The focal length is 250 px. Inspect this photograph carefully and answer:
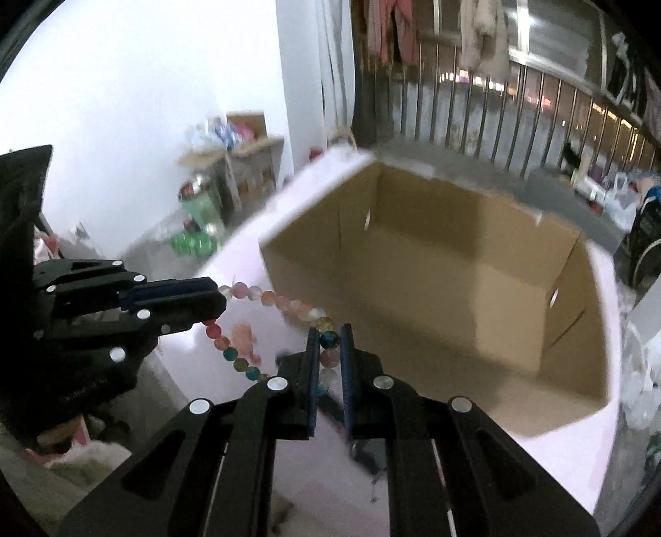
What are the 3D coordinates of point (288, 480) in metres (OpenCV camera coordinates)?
(-0.036, 0.192, 0.177)

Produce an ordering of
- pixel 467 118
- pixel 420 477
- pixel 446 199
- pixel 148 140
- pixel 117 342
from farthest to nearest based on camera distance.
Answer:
pixel 467 118 → pixel 148 140 → pixel 446 199 → pixel 117 342 → pixel 420 477

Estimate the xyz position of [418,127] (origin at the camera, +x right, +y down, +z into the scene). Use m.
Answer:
(0.858, -1.380, 2.001)

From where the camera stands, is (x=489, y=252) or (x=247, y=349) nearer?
(x=247, y=349)

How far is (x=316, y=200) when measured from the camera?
249mm

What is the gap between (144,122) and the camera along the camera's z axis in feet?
3.011

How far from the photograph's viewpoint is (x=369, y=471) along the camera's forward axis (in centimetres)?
17.6

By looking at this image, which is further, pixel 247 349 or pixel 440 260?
pixel 440 260

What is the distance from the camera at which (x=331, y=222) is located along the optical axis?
28.8 centimetres

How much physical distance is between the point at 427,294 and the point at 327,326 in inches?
7.84

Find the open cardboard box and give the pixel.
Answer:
(454, 269)

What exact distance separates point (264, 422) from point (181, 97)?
1.627m

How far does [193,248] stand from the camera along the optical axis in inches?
42.91

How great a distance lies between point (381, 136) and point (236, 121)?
1343mm

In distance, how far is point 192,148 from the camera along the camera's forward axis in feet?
3.803

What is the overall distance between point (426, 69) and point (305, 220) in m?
2.314

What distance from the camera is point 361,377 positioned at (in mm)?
86

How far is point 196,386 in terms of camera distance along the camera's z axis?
242mm
